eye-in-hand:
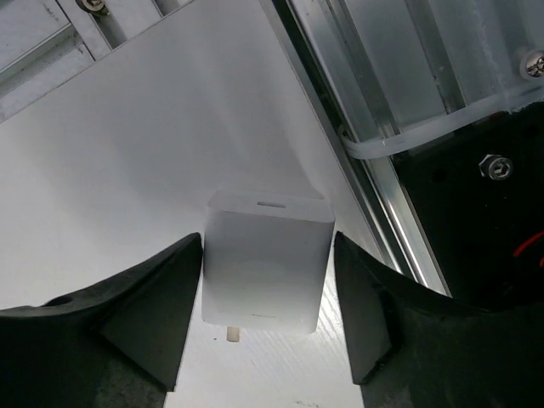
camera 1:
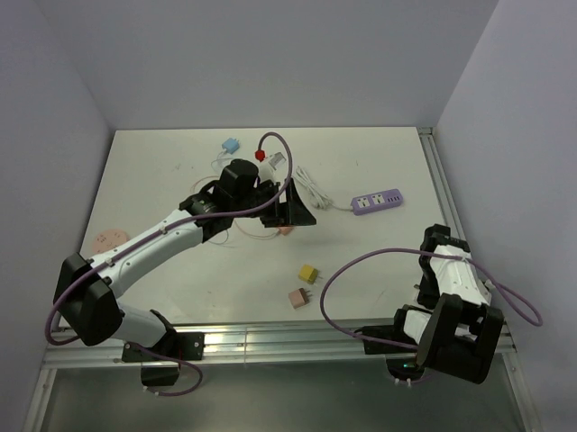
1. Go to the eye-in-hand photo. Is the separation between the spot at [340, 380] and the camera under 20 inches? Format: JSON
{"value": true}
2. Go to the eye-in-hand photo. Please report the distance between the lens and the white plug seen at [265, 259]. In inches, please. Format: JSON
{"value_in": 5.4}
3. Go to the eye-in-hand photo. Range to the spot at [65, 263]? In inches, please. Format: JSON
{"value_in": 7.0}
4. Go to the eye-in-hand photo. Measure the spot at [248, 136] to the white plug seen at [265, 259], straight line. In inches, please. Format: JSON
{"value_in": 2.3}
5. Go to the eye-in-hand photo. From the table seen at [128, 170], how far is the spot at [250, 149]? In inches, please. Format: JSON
{"value_in": 2.4}
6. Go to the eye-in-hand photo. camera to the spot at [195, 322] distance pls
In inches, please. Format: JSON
{"value_in": 7.4}
